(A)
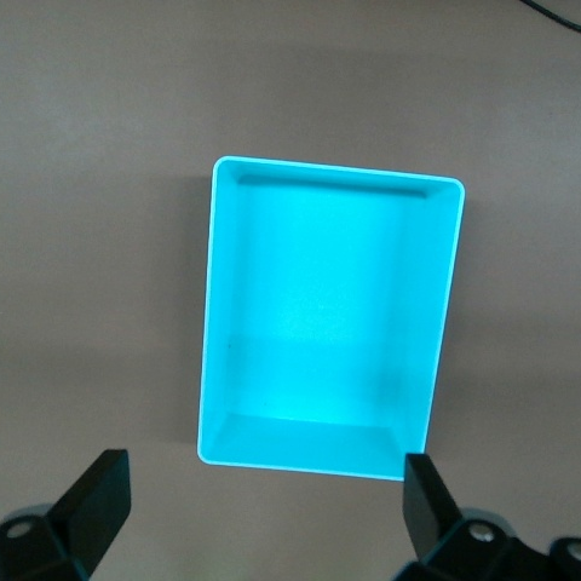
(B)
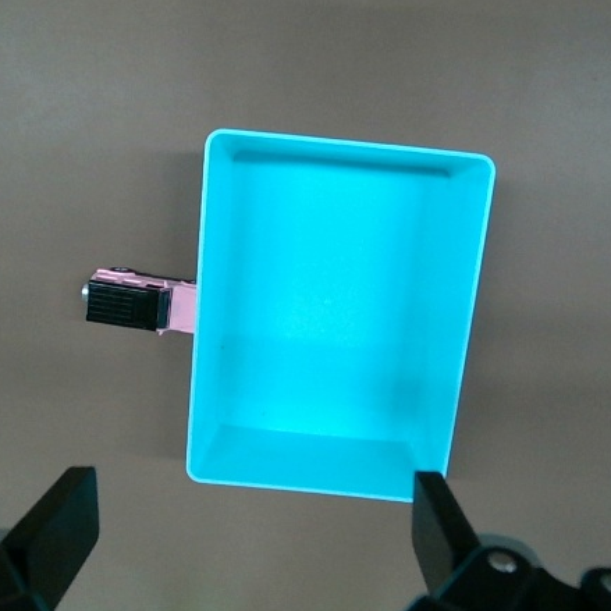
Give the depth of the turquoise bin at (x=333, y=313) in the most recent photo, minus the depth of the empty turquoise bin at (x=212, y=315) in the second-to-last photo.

80 millimetres

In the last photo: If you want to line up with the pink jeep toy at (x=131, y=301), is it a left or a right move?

left

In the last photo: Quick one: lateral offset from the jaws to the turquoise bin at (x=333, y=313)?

right 54 millimetres

